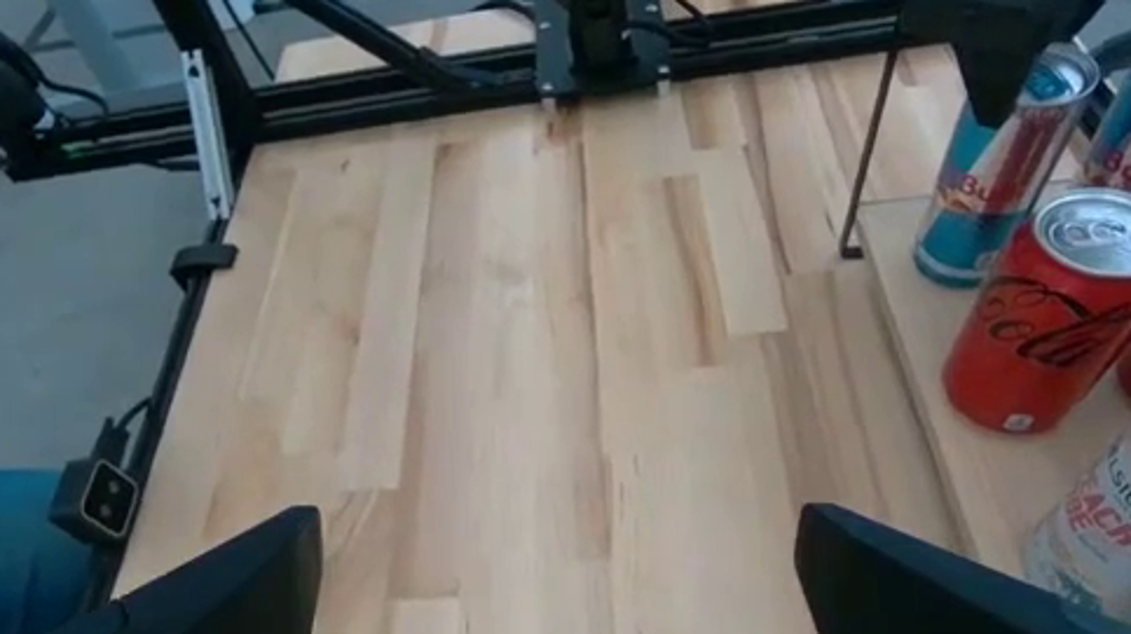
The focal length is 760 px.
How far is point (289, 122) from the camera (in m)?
0.770
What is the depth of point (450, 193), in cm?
68.0
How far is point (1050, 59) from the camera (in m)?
0.369
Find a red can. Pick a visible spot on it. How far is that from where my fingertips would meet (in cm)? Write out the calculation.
Where the fingertips would meet: at (570, 531), depth ≈ 10.9 cm
Red can: at (1078, 284), depth ≈ 31.8 cm
Forward = object depth - fingertip depth = 31.8 - 10.9 = 20.9 cm
Right of the fingertips ≈ 23.7 cm
Down from the fingertips ≈ -6.9 cm
Straight-line distance = sqrt(forward^2 + right^2 + down^2) = sqrt(20.9^2 + 23.7^2 + (-6.9)^2) = 32.3 cm
